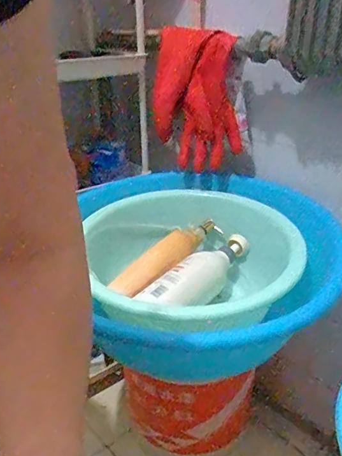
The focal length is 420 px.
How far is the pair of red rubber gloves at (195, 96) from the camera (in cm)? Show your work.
Endpoints: (192, 27), (198, 172)
Real size: about 27.1 cm
Size in pixels = sqrt((198 - 192)^2 + (172 - 27)^2) = 145 px
Distance = focal length * real size / size in pixels = 420 * 27.1 / 145 = 78.5 cm
